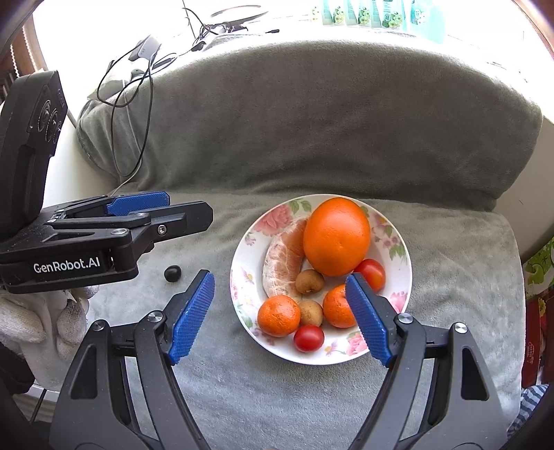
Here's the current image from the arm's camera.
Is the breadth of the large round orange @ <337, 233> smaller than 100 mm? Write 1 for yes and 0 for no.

1

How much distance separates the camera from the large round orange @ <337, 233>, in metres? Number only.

0.176

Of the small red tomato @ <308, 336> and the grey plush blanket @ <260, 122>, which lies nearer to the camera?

small red tomato

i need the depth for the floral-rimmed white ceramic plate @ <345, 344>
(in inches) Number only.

6.1

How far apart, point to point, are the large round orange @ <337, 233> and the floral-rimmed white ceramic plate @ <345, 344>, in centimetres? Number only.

10.0

